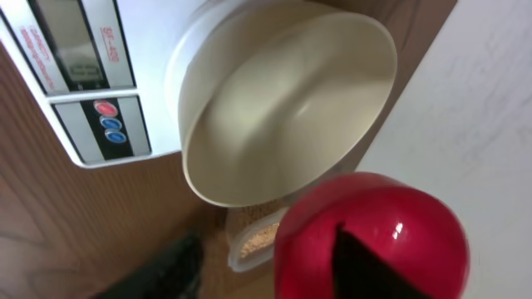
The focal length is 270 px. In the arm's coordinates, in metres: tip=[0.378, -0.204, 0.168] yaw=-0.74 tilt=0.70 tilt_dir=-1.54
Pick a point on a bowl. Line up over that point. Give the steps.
Bowl: pixel (283, 108)
Going straight down, the gripper lands at: (265, 245)
Offset right in the image ~ 0.094 m
Offset up in the image ~ -0.092 m, ignoring height (the point only appears above the landing spot because of the viewpoint)
Image right, in the arm's axes = (cos(yaw), sin(yaw)) = (cos(-0.74), sin(-0.74)) = (0.738, -0.674)
Image up, in the arm's axes = (-sin(yaw), cos(yaw)) = (0.674, 0.738)
Move = offset right * image right + offset up * image up = 0.094 * (0.738, -0.674) + (-0.092) * (0.674, 0.738) = (0.007, -0.131) m
Goal = tip + move = (0.378, -0.204) + (0.007, -0.131) = (0.385, -0.335) m
Distance to move = sqrt(0.007**2 + (-0.131)**2) = 0.131 m
Lined up already (within 0.02 m)? 0.131 >= 0.02, so no
